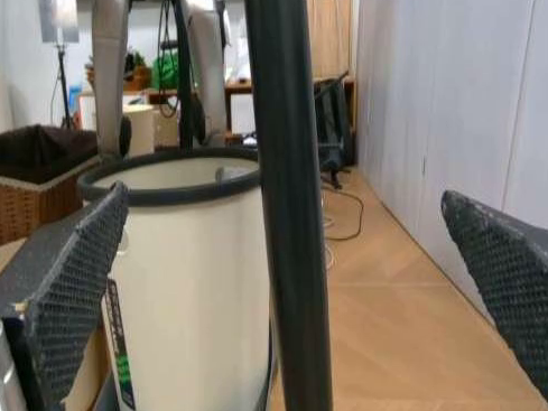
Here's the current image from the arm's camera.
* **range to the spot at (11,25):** 96.0 inches.
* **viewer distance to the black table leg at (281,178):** 11.0 inches.
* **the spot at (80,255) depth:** 3.4 inches.
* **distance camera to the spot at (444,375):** 32.4 inches.
